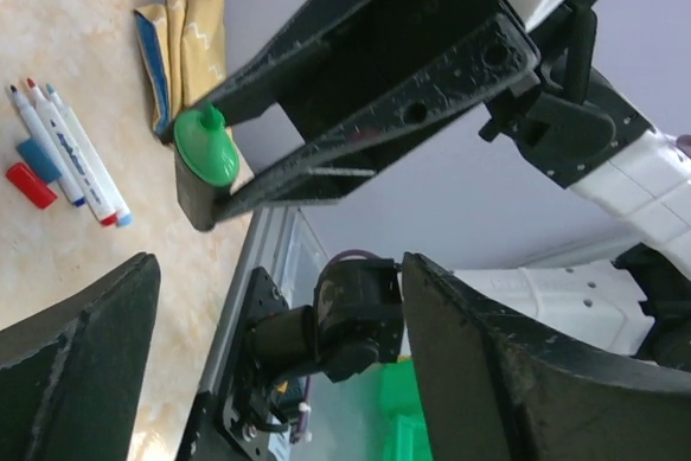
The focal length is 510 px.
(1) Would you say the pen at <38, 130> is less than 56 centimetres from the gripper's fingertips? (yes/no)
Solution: yes
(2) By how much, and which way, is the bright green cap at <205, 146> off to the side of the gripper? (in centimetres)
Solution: Measured sideways from the fingers, the position of the bright green cap at <205, 146> is 2.2 centimetres left.
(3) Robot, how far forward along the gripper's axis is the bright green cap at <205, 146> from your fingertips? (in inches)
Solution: The axial distance from the jaws to the bright green cap at <205, 146> is 1.2 inches.
